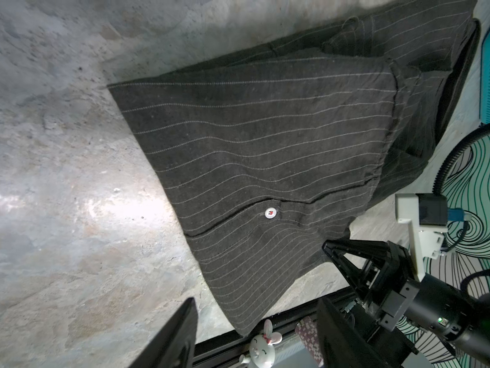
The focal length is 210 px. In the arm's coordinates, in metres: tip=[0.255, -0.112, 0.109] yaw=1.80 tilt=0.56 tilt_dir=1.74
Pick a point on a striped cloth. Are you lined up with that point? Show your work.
Striped cloth: pixel (296, 125)
Where the gripper would land: (191, 206)
Offset right in the image ~ 0.088 m
Offset up in the image ~ 0.052 m
Image right, in the arm's axes = (cos(yaw), sin(yaw)) = (cos(1.80), sin(1.80)) = (-0.227, 0.974)
Image up, in the arm's axes = (-sin(yaw), cos(yaw)) = (-0.974, -0.227)
Move = offset right * image right + offset up * image up = 0.088 * (-0.227, 0.974) + 0.052 * (-0.974, -0.227) = (-0.071, 0.074) m
Target = tip + move = (0.255, -0.112) + (-0.071, 0.074) = (0.184, -0.038) m
Distance to move = sqrt((-0.071)**2 + 0.074**2) = 0.103 m
Lined up (within 0.02 m)? 0.103 >= 0.02, so no
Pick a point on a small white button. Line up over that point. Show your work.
Small white button: pixel (271, 212)
Where the gripper would land: (191, 206)
Offset right in the image ~ 0.075 m
Offset up in the image ~ -0.029 m
Image right, in the arm's axes = (cos(yaw), sin(yaw)) = (cos(1.80), sin(1.80)) = (-0.227, 0.974)
Image up, in the arm's axes = (-sin(yaw), cos(yaw)) = (-0.974, -0.227)
Move = offset right * image right + offset up * image up = 0.075 * (-0.227, 0.974) + (-0.029) * (-0.974, -0.227) = (0.011, 0.080) m
Target = tip + move = (0.255, -0.112) + (0.011, 0.080) = (0.266, -0.032) m
Distance to move = sqrt(0.011**2 + 0.080**2) = 0.081 m
Lined up before the move (within 0.02 m)? 0.081 >= 0.02, so no
